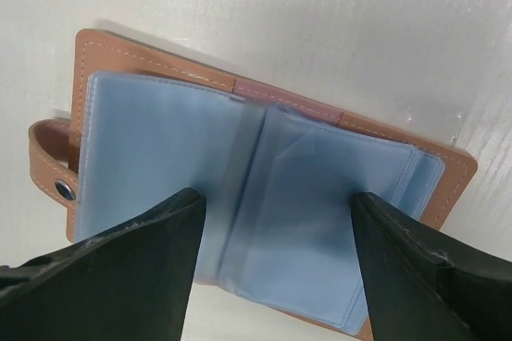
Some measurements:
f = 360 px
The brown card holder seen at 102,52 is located 8.8 centimeters from the end effector's fingertips.
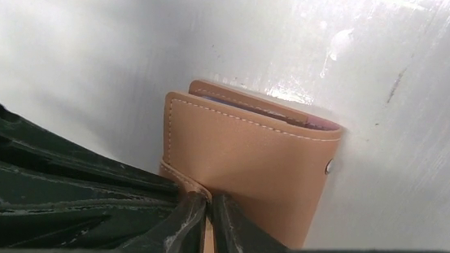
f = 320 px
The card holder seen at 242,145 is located 3.1 centimeters from the end effector's fingertips.
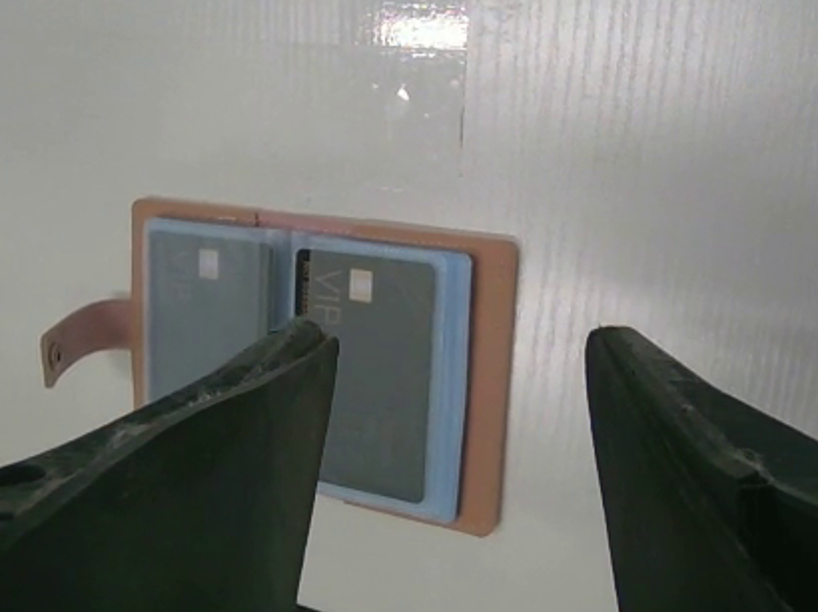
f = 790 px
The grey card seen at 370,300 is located 12.8 centimeters from the end effector's fingertips.
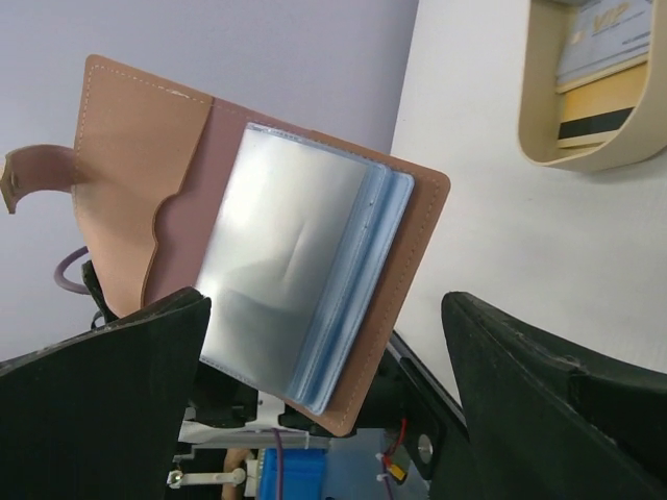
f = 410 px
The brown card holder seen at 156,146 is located 9.2 centimeters from the end effector's fingertips.
